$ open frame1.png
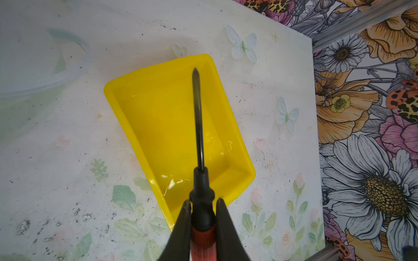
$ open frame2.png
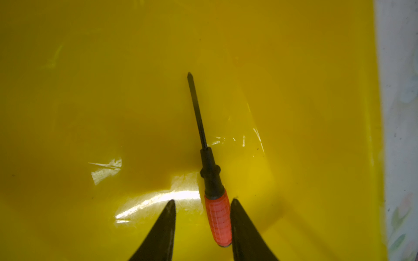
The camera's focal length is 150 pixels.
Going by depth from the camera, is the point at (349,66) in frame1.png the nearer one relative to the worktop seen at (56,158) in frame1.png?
No
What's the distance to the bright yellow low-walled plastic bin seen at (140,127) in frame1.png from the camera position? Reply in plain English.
Around 26.8 cm.
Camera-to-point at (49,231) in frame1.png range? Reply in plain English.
Approximately 21.1 cm.
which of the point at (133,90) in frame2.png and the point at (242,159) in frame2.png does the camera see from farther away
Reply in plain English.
Farther: the point at (242,159) in frame2.png
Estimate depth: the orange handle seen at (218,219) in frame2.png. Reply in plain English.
It's 10.4 cm away.
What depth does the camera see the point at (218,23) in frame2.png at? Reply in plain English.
Roughly 9.4 cm.
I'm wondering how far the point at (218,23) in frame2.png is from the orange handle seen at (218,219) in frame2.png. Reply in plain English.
Best guess: 12.4 cm.
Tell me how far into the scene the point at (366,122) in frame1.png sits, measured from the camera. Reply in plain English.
Roughly 47.8 cm from the viewpoint.
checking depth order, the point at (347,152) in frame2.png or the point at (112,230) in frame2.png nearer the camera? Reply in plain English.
The point at (347,152) in frame2.png is nearer.
